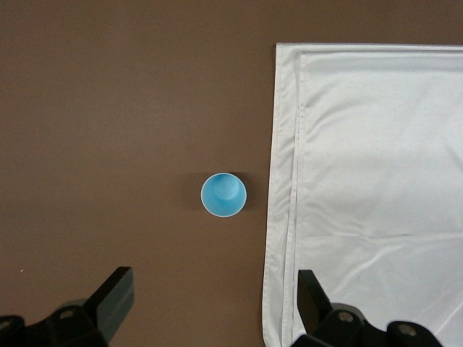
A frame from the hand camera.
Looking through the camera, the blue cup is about fifty-five centimetres away.
